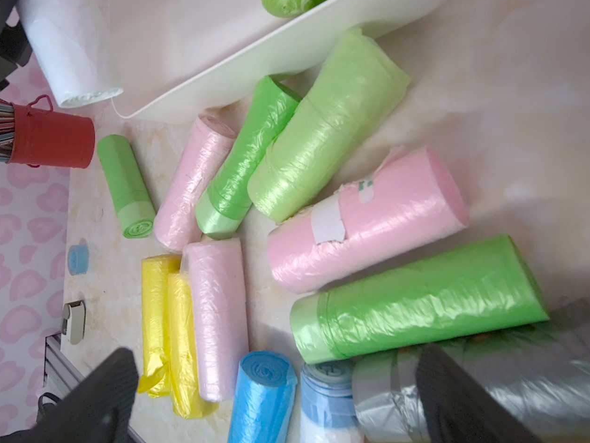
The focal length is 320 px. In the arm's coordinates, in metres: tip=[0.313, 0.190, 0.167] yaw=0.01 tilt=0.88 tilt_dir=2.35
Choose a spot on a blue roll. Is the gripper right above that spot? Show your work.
Blue roll: pixel (266, 377)
Where the gripper would land: (402, 300)
Offset right in the picture ≈ -0.119 m
Offset up in the picture ≈ -0.076 m
Picture right, in the arm's axes = (cos(yaw), sin(yaw)) = (cos(0.01), sin(0.01)) = (1.000, 0.010)
Picture up, in the arm's axes = (-sin(yaw), cos(yaw)) = (-0.010, 1.000)
Move = offset right × picture right + offset up × picture up = -0.119 × (1.000, 0.010) + (-0.076) × (-0.010, 1.000) = (-0.118, -0.077) m
Target = tip + move = (0.313, 0.190) + (-0.118, -0.077) = (0.195, 0.113) m
Distance to move = √((-0.118)² + (-0.077)²) = 0.141 m
Lined up (within 0.02 m)? 0.141 ≥ 0.02, so no
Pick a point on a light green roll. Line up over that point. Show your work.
Light green roll: pixel (132, 202)
Where the gripper would land: (402, 300)
Offset right in the picture ≈ -0.336 m
Offset up in the picture ≈ 0.067 m
Picture right, in the arm's axes = (cos(yaw), sin(yaw)) = (cos(0.01), sin(0.01)) = (1.000, 0.010)
Picture up, in the arm's axes = (-sin(yaw), cos(yaw)) = (-0.010, 1.000)
Move = offset right × picture right + offset up × picture up = -0.336 × (1.000, 0.010) + 0.067 × (-0.010, 1.000) = (-0.337, 0.064) m
Target = tip + move = (0.313, 0.190) + (-0.337, 0.064) = (-0.024, 0.254) m
Distance to move = √((-0.337)² + 0.064²) = 0.343 m
Lined up already (within 0.02 m)? 0.343 ≥ 0.02, so no
